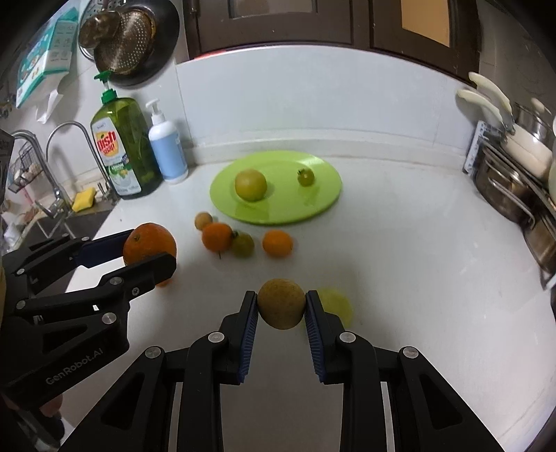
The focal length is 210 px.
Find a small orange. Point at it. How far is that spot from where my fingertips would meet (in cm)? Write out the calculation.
Where the fingertips would meet: at (282, 298), depth ≈ 12.9 cm
Small orange: at (276, 242), depth ≈ 25.3 cm
Ahead = object depth - fingertip depth = 25.3 - 12.9 = 12.4 cm
Right of the fingertips ≈ -0.6 cm
Down from the fingertips ≈ -3.2 cm
Total distance = sqrt(ahead^2 + right^2 + down^2) = sqrt(12.4^2 + (-0.6)^2 + (-3.2)^2) = 12.8 cm
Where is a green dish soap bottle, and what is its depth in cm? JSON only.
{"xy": [123, 145], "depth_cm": 30.2}
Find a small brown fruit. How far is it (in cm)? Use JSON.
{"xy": [203, 219], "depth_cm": 29.6}
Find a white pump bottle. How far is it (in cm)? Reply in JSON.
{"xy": [167, 149], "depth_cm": 35.3}
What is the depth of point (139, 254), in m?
0.12
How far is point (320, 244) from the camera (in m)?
0.28
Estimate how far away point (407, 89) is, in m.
0.32
